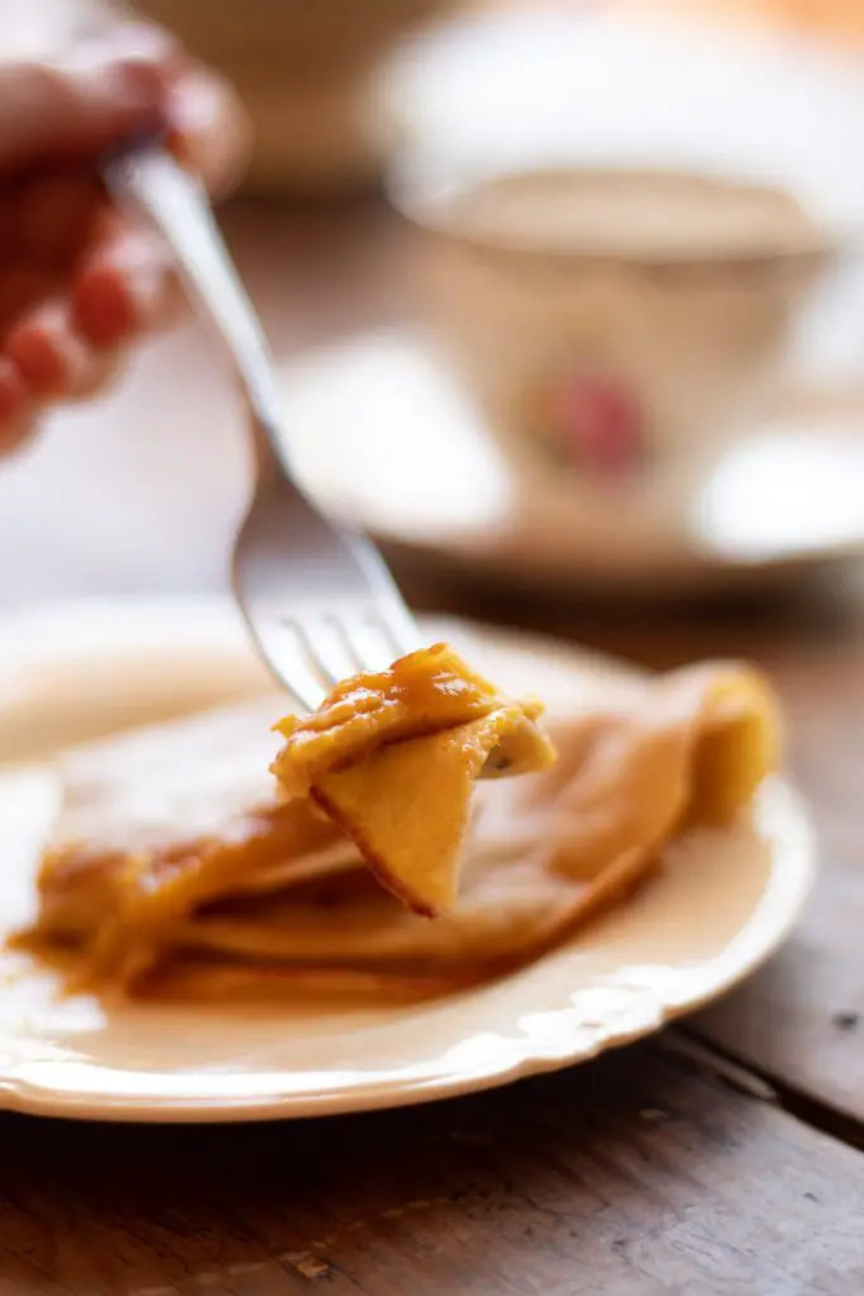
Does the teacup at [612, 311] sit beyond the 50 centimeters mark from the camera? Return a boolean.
True
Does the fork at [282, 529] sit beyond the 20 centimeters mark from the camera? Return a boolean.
True
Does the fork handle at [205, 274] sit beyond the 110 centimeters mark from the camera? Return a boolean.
False
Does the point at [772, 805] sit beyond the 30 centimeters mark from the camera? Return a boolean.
True
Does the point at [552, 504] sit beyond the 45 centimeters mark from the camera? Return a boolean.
True
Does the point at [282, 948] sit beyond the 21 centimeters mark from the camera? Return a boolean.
True
